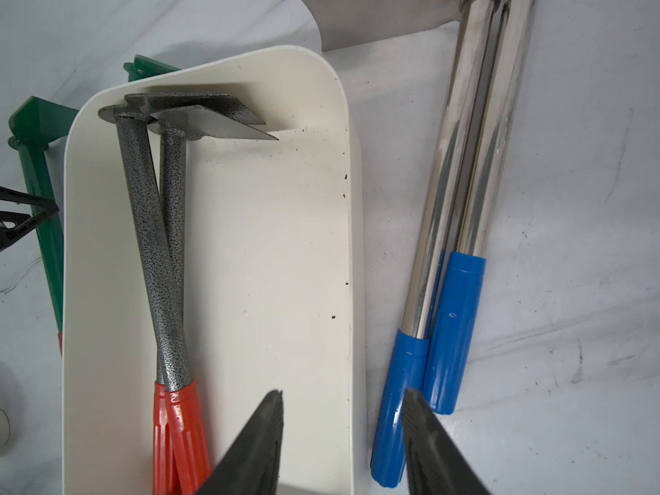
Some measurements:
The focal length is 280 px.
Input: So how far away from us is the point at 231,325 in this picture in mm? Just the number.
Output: 276
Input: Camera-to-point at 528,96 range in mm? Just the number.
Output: 208
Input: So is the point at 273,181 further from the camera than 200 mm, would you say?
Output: Yes
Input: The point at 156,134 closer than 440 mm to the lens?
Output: Yes
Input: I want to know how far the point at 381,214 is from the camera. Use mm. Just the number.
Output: 237
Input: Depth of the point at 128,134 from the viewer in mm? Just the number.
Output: 247
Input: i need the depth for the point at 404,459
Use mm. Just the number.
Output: 209
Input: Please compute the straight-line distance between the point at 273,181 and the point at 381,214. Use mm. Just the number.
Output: 107
